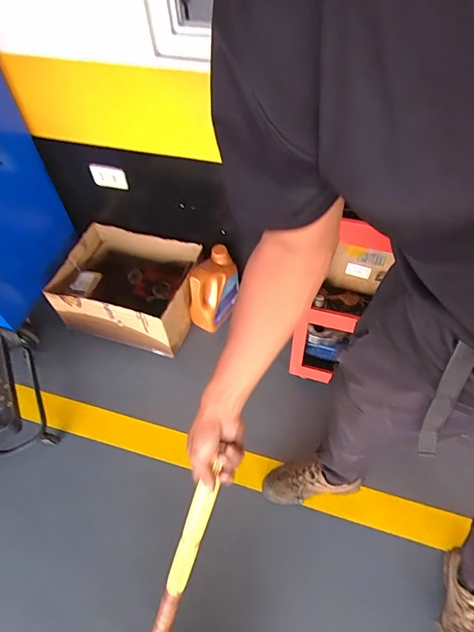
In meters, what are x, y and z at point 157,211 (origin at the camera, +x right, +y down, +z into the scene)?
(-0.288, -0.379, 1.546)

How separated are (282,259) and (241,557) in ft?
3.277

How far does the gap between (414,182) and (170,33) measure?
41.56 inches

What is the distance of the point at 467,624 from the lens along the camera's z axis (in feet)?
3.245

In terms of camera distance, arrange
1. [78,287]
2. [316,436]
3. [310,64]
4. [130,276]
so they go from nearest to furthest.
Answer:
[310,64], [316,436], [78,287], [130,276]

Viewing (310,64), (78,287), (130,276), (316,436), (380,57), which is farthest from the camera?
(130,276)

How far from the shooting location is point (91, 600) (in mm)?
1439

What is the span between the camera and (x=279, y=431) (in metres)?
1.359

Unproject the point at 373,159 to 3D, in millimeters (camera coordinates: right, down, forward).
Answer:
(88, -101, 274)

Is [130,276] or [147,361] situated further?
[130,276]

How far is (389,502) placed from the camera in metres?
1.273

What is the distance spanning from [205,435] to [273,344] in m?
0.173

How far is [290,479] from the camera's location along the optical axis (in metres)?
1.241

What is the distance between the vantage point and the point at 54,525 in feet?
4.925

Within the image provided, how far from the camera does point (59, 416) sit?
1.446m

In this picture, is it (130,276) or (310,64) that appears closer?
(310,64)

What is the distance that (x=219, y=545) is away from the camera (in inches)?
45.58

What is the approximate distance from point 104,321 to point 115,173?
52.1 cm

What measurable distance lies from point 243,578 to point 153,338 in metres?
0.788

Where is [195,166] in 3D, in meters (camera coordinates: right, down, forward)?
(-0.139, -0.500, 1.430)

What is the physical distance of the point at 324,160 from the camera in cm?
29.1

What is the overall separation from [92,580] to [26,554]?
0.238 m

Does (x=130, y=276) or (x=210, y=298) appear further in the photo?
(x=130, y=276)
